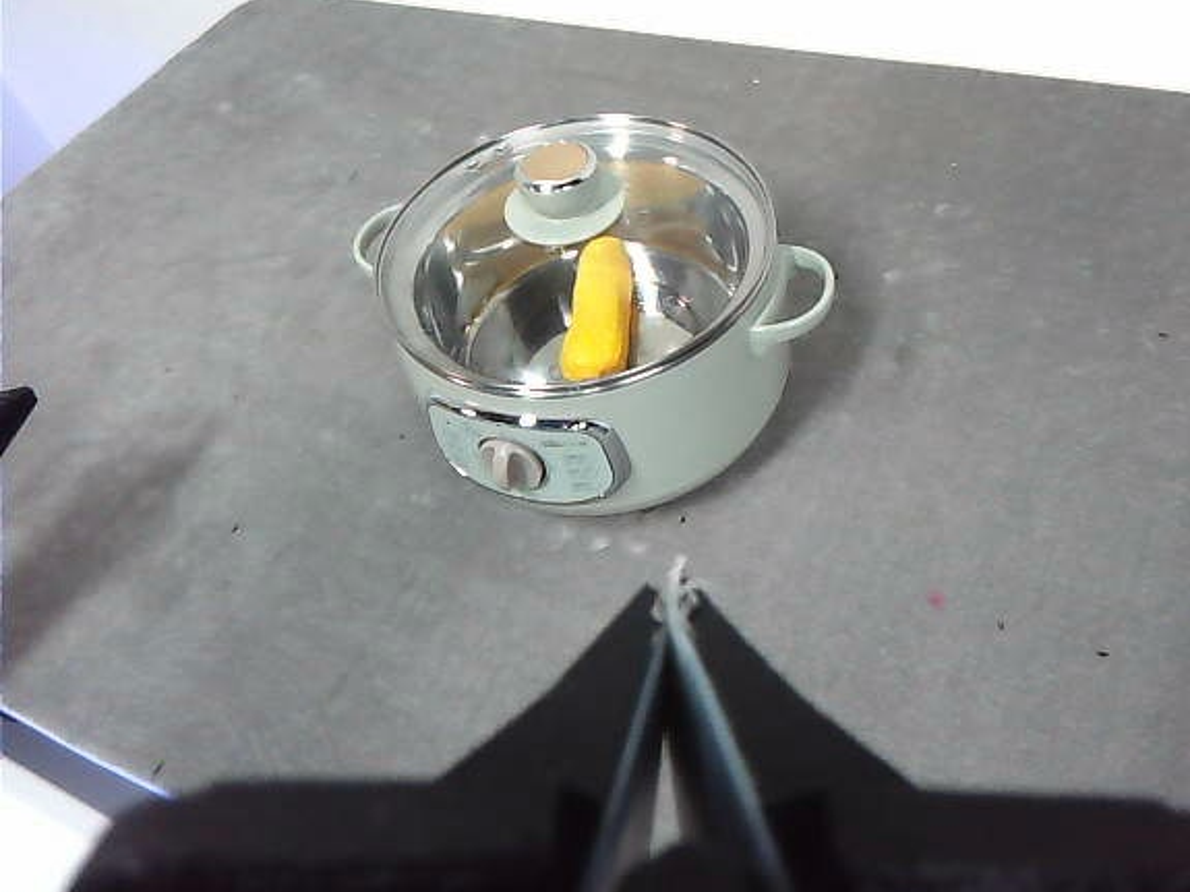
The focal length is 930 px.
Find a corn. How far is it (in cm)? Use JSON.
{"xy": [601, 307], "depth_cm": 59.4}
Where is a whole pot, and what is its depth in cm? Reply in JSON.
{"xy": [590, 408], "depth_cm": 49.4}
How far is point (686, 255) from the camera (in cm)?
62.0
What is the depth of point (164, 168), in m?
0.878
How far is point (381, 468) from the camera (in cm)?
63.8
